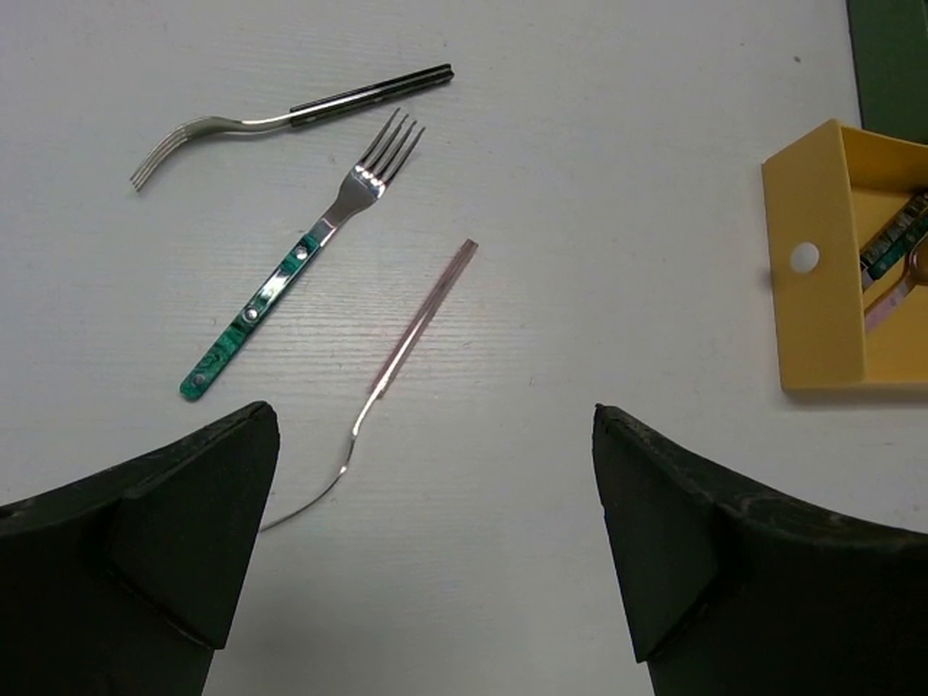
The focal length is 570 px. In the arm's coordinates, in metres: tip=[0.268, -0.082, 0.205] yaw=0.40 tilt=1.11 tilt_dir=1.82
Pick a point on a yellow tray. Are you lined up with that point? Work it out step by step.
Yellow tray: at (843, 180)
Where the gripper would land if lowered vertically: (350, 445)
Error right in the picture ≈ 0.312 m
Error up in the picture ≈ 0.178 m
Picture right, in the arm's axes = (cos(yaw), sin(yaw)) = (cos(0.40), sin(0.40)) = (0.921, 0.389)
Picture up, in the arm's axes = (-sin(yaw), cos(yaw)) = (-0.389, 0.921)
Move = error right * picture right + error up * picture up = 0.312 * (0.921, 0.389) + 0.178 * (-0.389, 0.921) = (0.218, 0.285) m
Goal = tip + move = (0.268, -0.082) + (0.218, 0.285) = (0.486, 0.203) m
Length of the move = sqrt(0.218^2 + 0.285^2) = 0.359 m
Lined up (within 0.02 m)? 0.359 >= 0.02, so no
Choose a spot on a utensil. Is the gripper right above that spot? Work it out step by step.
Utensil: at (369, 180)
Where the gripper would land if lowered vertically: (350, 445)
Error right in the picture ≈ 0.004 m
Error up in the picture ≈ 0.166 m
Picture right, in the arm's axes = (cos(yaw), sin(yaw)) = (cos(0.40), sin(0.40)) = (0.921, 0.389)
Picture up, in the arm's axes = (-sin(yaw), cos(yaw)) = (-0.389, 0.921)
Move = error right * picture right + error up * picture up = 0.004 * (0.921, 0.389) + 0.166 * (-0.389, 0.921) = (-0.061, 0.154) m
Goal = tip + move = (0.268, -0.082) + (-0.061, 0.154) = (0.207, 0.072) m
Length of the move = sqrt((-0.061)^2 + 0.154^2) = 0.166 m
Lined up (within 0.02 m)? 0.166 >= 0.02, so no
